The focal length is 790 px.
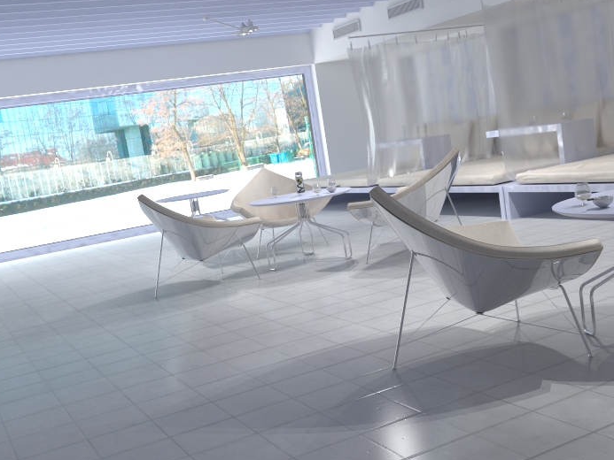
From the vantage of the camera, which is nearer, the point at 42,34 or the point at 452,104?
the point at 42,34

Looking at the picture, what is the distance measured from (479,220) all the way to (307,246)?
1.58 meters

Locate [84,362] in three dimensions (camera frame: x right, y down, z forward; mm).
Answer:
(-1173, 699, 4144)

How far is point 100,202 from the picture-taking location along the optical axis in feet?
39.5

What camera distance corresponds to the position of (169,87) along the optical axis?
10784mm

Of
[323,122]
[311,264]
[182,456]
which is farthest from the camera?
[323,122]

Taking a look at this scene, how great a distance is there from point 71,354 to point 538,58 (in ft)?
15.8

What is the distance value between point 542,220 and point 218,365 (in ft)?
12.5

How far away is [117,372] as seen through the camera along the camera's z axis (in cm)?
383

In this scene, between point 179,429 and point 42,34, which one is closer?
point 179,429

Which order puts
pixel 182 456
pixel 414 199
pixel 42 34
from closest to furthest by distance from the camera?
pixel 182 456, pixel 414 199, pixel 42 34

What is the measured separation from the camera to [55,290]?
6839 mm

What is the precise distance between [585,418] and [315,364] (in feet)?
4.35

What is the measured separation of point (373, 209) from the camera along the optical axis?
5.57 m

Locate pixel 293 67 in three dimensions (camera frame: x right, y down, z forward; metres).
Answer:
(-0.19, -2.39, 11.61)

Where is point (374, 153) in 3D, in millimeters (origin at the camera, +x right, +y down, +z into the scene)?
(756, -859, 8840)

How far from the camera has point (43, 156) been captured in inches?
459

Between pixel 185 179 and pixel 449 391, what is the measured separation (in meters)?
10.2

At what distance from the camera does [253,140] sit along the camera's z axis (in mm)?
13136

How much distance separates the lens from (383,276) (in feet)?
17.1

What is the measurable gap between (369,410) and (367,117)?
20.8 ft

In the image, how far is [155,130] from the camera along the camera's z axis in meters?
12.4

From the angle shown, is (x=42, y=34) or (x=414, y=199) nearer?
(x=414, y=199)
